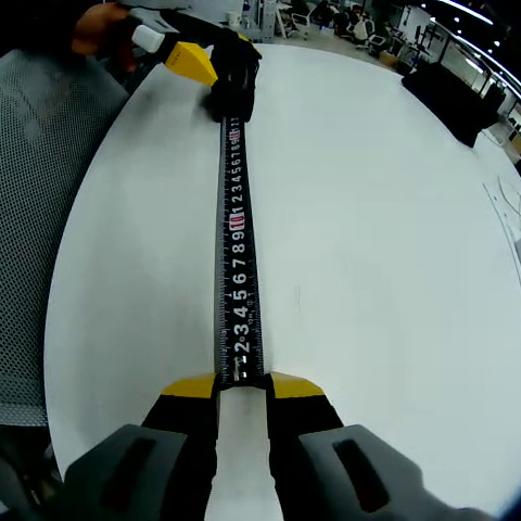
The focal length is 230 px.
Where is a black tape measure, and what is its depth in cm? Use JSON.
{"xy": [240, 344], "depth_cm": 12.0}
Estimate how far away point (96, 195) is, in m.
0.182
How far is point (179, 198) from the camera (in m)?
0.174
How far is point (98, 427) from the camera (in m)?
0.112
